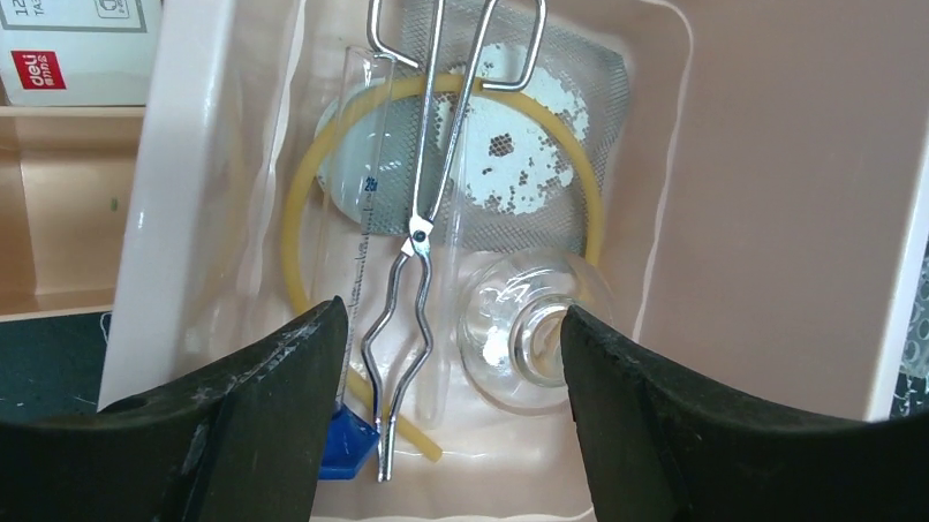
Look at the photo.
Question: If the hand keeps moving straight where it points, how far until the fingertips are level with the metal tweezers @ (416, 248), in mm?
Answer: 69 mm or so.

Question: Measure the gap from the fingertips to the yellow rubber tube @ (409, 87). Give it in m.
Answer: My estimate: 0.114 m.

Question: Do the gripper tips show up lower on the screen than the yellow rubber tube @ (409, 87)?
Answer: Yes.

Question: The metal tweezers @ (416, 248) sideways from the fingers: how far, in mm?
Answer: It's 17 mm to the left.

